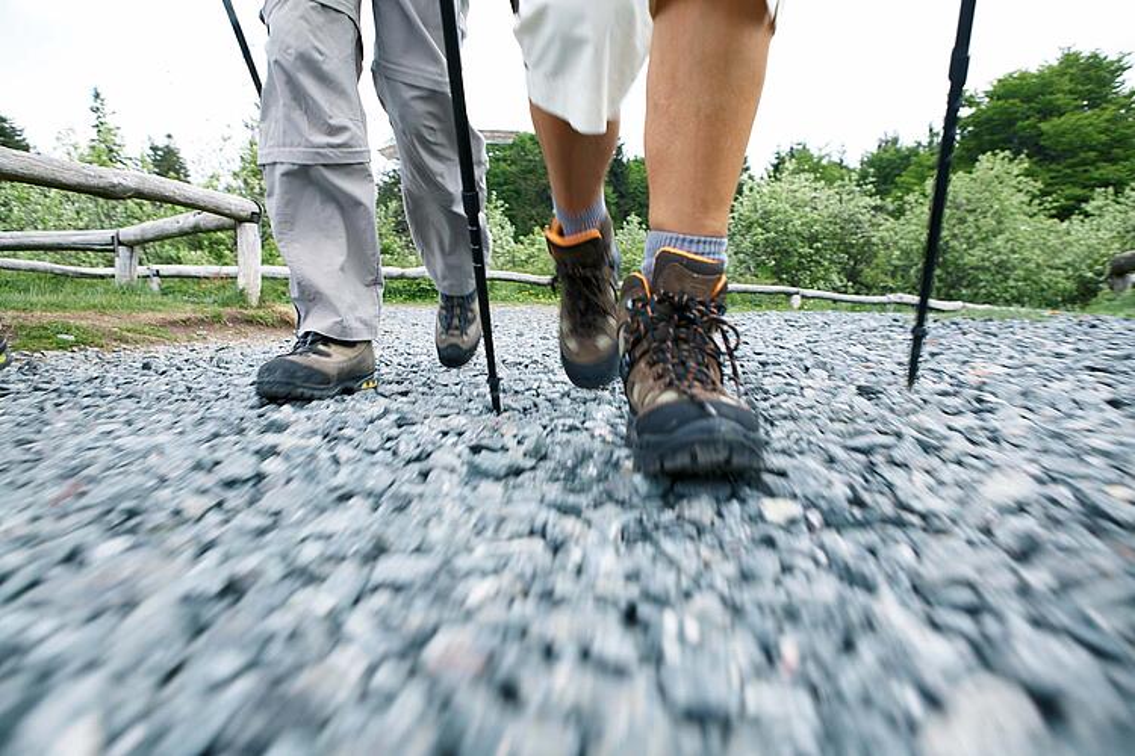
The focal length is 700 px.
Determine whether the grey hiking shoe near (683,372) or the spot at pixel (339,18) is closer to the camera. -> the grey hiking shoe near (683,372)
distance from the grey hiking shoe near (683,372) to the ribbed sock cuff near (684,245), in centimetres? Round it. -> approximately 13 centimetres
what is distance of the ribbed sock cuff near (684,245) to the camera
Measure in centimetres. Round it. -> approximately 66 centimetres
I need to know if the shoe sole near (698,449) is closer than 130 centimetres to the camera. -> yes
